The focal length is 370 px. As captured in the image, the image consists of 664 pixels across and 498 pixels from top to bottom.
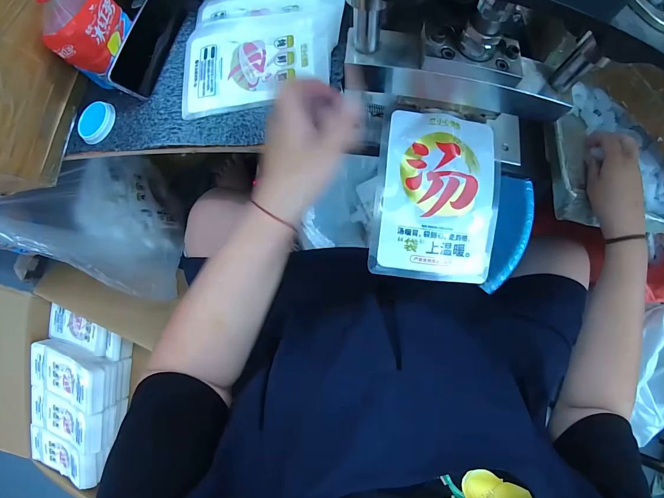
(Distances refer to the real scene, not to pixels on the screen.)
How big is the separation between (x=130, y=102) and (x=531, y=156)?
1.808 ft

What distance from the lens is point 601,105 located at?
35.9 cm

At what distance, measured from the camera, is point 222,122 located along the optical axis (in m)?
0.41

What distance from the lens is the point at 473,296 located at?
0.47 m

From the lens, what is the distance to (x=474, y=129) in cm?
34.5

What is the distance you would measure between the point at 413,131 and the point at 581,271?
0.41 meters

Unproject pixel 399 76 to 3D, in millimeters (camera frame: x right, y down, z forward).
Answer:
(72, -190, 361)

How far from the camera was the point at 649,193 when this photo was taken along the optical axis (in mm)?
337

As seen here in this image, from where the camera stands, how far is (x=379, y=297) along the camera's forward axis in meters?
0.43

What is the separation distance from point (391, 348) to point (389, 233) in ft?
0.37

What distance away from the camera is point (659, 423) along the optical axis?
602 millimetres

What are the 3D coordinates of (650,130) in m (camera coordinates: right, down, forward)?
(0.367, -0.150, 0.285)

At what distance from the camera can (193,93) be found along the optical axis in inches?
15.91

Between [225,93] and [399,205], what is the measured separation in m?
0.26

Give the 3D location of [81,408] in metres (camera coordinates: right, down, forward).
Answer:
(-0.665, 0.399, 0.718)

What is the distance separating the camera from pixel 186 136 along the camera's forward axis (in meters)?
0.41
